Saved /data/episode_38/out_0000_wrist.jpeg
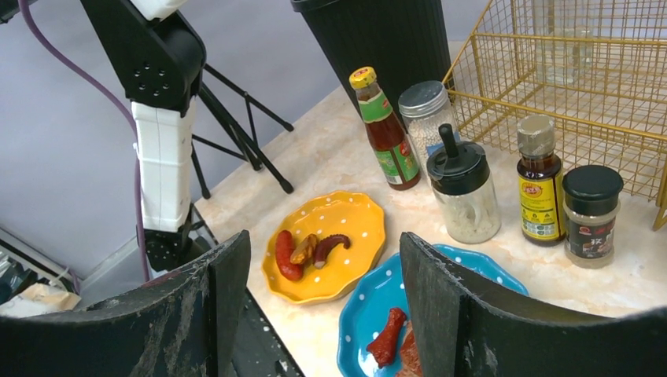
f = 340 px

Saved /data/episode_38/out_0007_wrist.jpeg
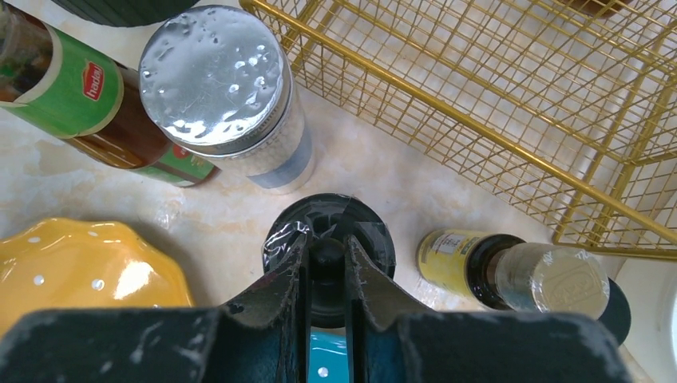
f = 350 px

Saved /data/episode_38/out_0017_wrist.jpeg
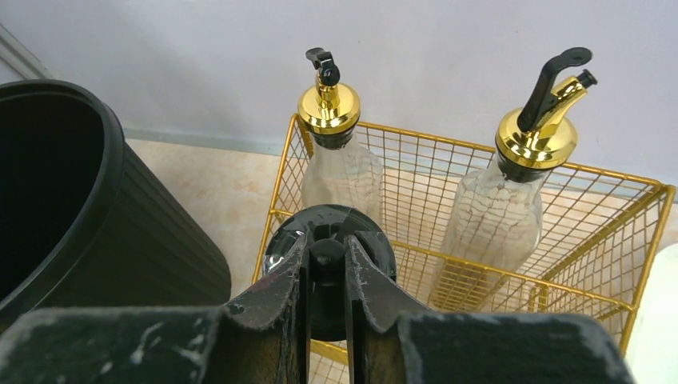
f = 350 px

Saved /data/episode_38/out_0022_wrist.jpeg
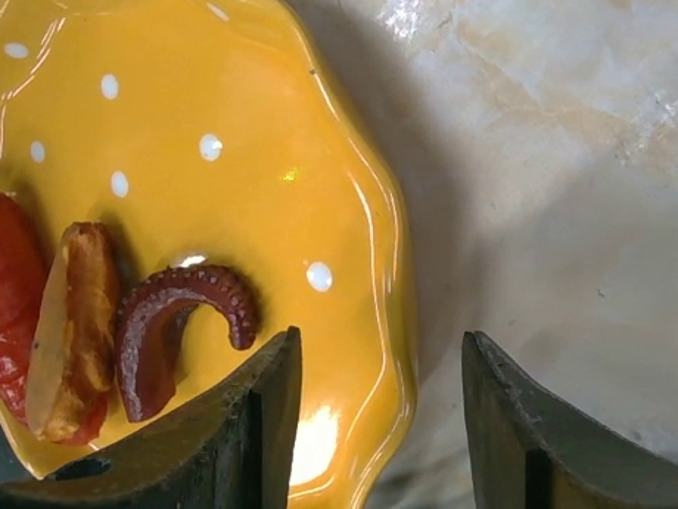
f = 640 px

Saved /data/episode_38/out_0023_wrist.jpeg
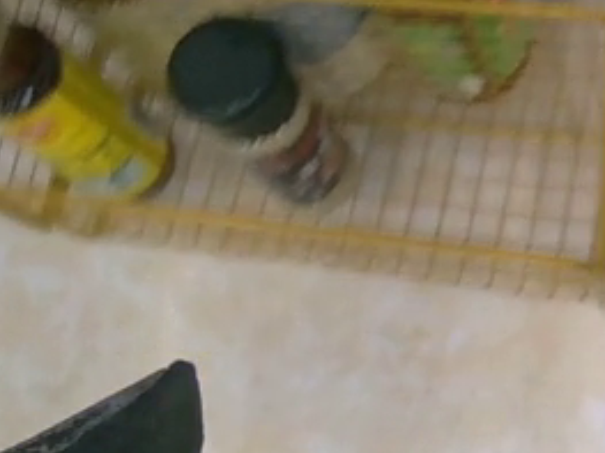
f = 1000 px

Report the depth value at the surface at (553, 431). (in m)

0.415

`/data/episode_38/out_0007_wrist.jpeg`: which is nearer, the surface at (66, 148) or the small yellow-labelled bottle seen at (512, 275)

small yellow-labelled bottle seen at (512, 275)

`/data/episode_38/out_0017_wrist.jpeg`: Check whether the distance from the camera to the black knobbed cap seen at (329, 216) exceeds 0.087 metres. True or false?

true

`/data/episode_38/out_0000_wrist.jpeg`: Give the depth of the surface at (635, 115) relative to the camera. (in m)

0.431

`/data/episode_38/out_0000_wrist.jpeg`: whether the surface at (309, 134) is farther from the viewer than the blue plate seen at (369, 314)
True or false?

true

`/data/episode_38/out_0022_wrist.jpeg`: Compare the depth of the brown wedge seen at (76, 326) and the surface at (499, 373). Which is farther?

brown wedge seen at (76, 326)

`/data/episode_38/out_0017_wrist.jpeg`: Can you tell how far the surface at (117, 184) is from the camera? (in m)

0.237

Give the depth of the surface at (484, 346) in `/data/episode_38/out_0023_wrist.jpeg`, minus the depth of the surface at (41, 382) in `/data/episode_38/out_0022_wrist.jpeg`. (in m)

0.232

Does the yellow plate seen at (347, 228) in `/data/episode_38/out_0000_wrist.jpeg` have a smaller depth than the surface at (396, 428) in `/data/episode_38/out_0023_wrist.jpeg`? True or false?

false

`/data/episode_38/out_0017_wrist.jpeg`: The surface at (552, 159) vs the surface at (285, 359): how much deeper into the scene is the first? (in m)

0.100

